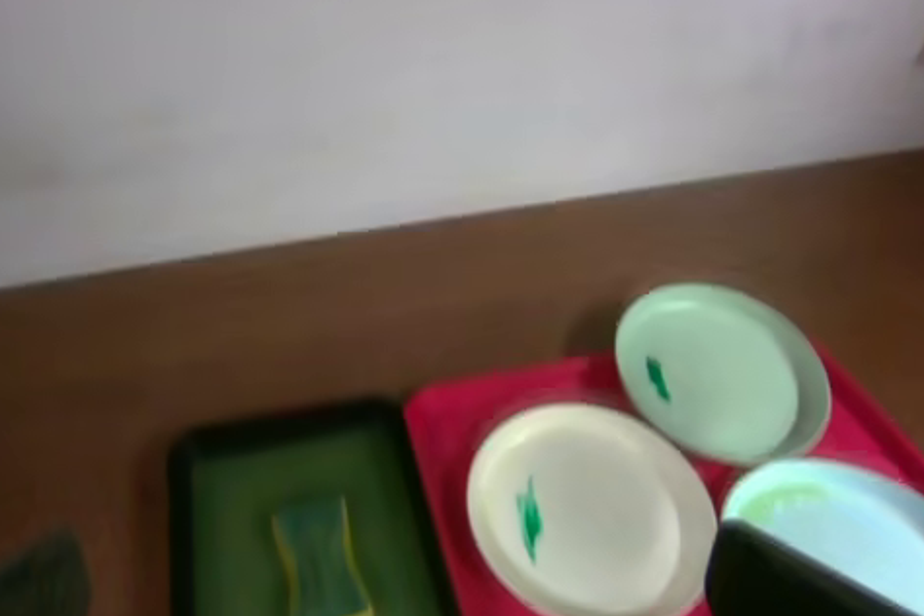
How much more forward travel do the fingers need to be level with the white plate at column 605, row 556?
11.0 inches
Which way and how far, horizontally and vertically, to line the fingers up with the yellow-green sponge?
left 1.8 inches and down 10.9 inches
Robot self-check: advance 4 inches in gripper direction; still short of the yellow-green sponge?
yes
does the dark green tray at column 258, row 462 fall within 7 inches of gripper tips
no
